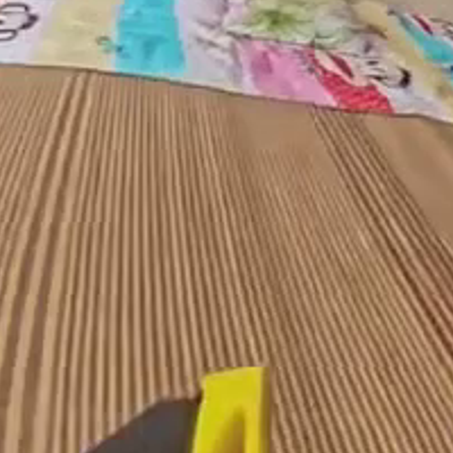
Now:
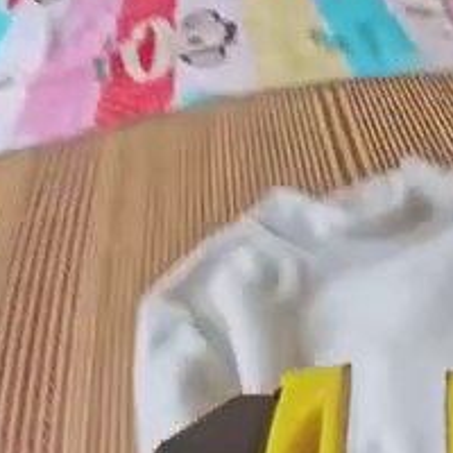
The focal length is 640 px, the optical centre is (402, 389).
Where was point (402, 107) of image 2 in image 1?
[139, 101]
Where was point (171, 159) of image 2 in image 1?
out of view
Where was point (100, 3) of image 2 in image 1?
out of view
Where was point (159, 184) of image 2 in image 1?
out of view
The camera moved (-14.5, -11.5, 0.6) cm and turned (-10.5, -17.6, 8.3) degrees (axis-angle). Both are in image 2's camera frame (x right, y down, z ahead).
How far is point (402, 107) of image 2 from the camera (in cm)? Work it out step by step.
In image 1: (139, 101)
Lens distortion: too large to triangulate
Depth ≈ 63.8 cm
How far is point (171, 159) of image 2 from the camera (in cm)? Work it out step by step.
In image 1: out of view, so can't triangulate
Depth ≈ 58.7 cm
